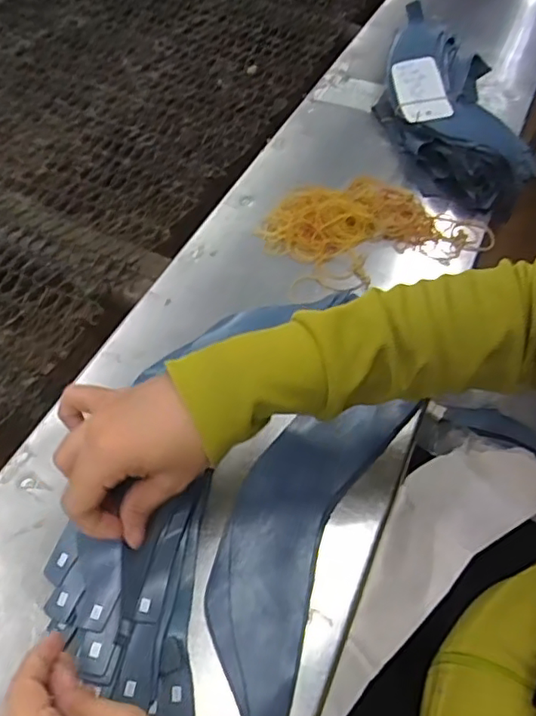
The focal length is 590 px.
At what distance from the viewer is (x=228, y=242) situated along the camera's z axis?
585 millimetres

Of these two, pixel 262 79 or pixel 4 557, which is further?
pixel 262 79

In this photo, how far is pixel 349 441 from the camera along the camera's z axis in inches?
18.00

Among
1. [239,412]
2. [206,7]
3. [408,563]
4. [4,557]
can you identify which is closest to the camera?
[239,412]

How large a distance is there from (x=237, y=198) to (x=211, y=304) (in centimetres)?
15.8

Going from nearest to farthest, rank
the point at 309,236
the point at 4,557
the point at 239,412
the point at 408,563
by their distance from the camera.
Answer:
the point at 239,412 < the point at 4,557 < the point at 408,563 < the point at 309,236

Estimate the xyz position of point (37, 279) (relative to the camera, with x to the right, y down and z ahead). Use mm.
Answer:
(-224, -76, 575)

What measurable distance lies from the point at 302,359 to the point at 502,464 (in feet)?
0.84

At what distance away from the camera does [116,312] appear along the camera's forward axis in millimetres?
573

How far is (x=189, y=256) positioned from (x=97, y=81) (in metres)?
0.41

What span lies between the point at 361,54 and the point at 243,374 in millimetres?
674

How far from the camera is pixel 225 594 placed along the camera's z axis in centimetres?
37.9

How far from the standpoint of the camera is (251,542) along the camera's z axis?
15.68 inches

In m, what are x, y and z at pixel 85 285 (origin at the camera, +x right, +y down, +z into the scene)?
(-0.178, -0.071, 0.579)

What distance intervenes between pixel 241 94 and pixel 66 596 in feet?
2.29

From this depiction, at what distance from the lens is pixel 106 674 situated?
13.37 inches

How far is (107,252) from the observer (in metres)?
0.61

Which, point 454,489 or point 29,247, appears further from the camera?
point 29,247

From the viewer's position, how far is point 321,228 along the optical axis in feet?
1.92

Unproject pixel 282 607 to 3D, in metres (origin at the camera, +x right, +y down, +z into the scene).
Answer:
(0.009, 0.158, 0.375)

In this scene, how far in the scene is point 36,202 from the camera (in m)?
0.65

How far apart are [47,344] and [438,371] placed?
348 mm

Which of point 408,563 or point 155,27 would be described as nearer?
point 408,563
